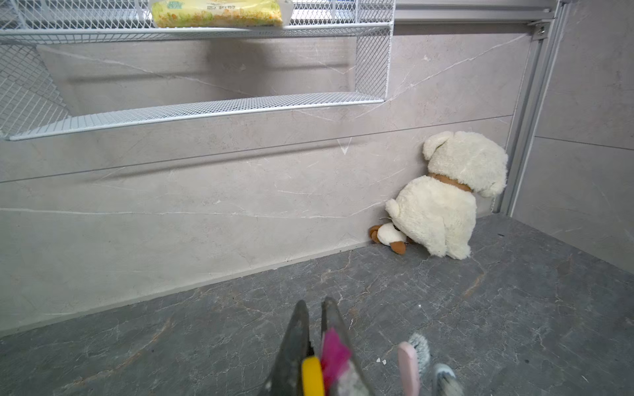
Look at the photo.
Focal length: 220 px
- the yellow packet at (220, 13) depth (from camera): 0.211 metres
- camera depth of point (417, 279): 0.396 metres
- point (89, 100) depth: 0.317 metres
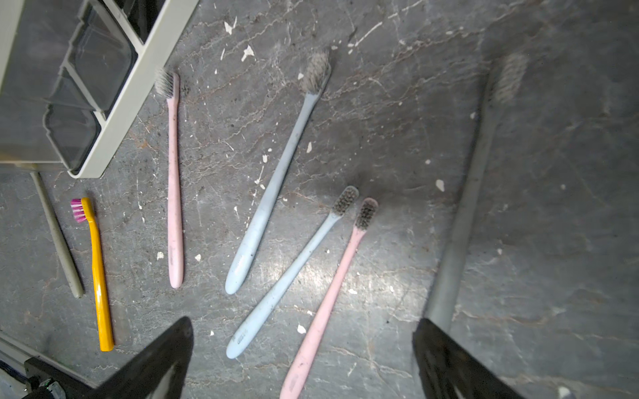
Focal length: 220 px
- the pink toothbrush at (331, 293) depth (from camera): 0.164 metres
- camera depth of the blue toothbrush at (285, 283): 0.174 metres
- the dark stone floor at (535, 242) depth: 0.121 metres
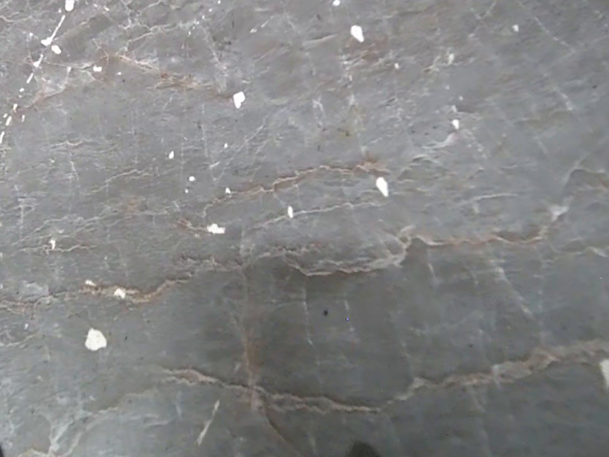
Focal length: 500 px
- point (565, 382) depth (from camera): 0.176 metres
- camera depth of the table at (498, 118): 0.191 metres
- point (551, 91) depth: 0.194 metres
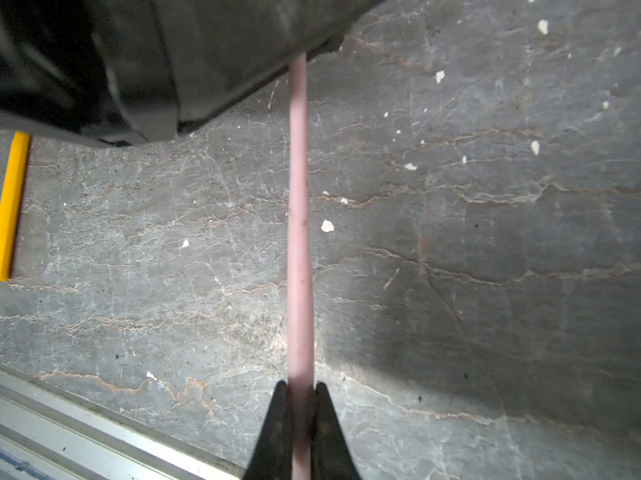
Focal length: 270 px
- the yellow stick at (8, 208) depth (from camera): 0.203 metres
- camera depth of point (204, 443): 0.175 metres
- point (352, 78) depth: 0.160 metres
